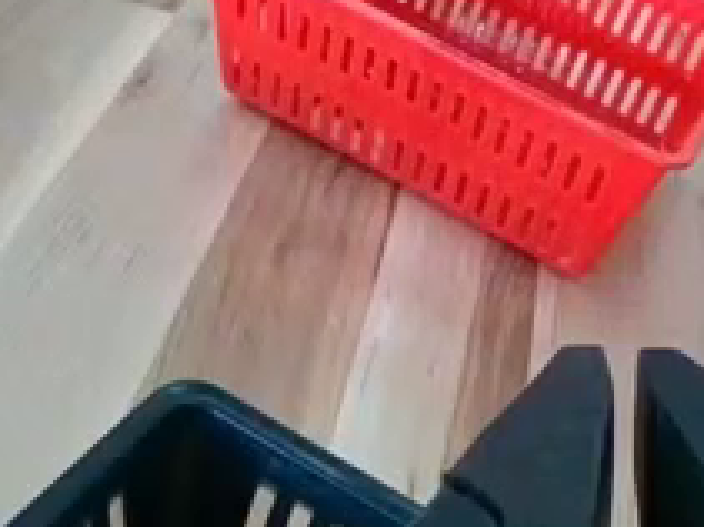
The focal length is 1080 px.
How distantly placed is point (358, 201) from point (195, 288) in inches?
2.40

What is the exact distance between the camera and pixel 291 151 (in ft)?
1.080

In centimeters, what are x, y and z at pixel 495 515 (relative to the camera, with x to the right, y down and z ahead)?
(0.9, 1.6, 7.0)

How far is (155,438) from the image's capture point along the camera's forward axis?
0.580ft

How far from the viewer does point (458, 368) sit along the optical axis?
0.277m

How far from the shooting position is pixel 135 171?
0.309 meters

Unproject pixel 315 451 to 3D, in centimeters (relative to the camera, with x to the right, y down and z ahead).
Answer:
(-0.5, 3.0, 17.7)

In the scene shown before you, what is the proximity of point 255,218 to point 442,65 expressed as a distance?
0.066 metres

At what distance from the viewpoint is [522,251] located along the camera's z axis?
316 millimetres

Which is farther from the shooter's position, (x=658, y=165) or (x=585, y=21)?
(x=585, y=21)

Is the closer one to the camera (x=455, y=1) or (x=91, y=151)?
(x=91, y=151)

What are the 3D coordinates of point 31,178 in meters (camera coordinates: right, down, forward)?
(-0.081, -0.023, 0.299)

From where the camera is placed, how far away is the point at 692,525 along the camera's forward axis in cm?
7.9

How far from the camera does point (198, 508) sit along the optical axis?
18.6cm

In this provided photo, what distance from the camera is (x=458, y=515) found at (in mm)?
71

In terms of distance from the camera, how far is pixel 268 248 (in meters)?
0.297

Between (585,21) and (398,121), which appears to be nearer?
(398,121)

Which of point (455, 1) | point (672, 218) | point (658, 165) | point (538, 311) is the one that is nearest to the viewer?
point (658, 165)

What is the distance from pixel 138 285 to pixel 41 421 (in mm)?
46

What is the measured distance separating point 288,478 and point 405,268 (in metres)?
0.130

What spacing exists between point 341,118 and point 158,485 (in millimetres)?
161

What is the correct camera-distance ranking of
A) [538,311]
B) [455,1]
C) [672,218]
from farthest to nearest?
[455,1] > [672,218] > [538,311]
